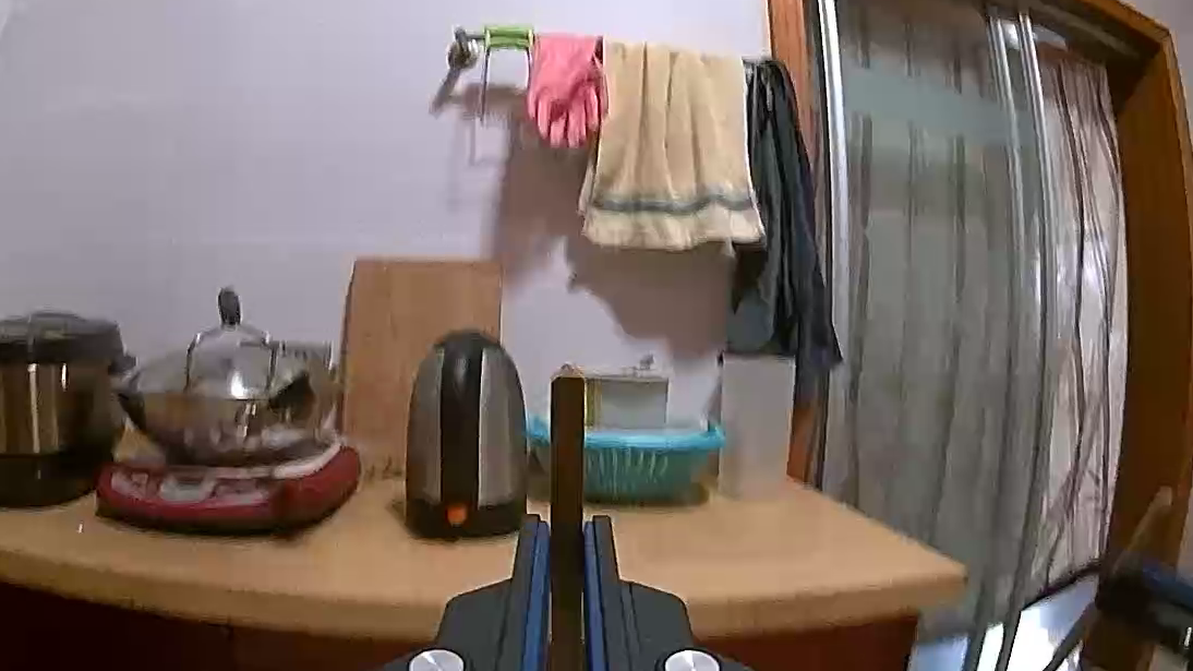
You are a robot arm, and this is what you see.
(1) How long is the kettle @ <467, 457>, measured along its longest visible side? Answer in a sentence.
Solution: It measures roughly 0.227 m.
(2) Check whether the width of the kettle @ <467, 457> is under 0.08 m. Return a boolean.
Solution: False
